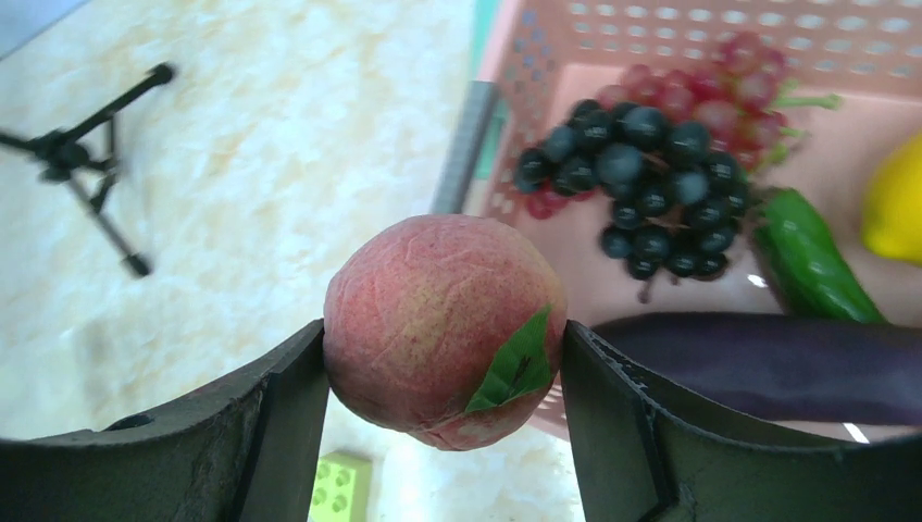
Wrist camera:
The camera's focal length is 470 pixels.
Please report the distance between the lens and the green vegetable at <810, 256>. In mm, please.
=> 211 millimetres
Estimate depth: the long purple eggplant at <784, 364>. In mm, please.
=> 186 millimetres
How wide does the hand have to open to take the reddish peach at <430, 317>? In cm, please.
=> 6.6 centimetres
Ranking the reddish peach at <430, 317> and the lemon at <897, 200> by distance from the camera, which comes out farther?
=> the lemon
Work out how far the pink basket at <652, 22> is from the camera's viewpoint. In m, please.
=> 0.237 metres
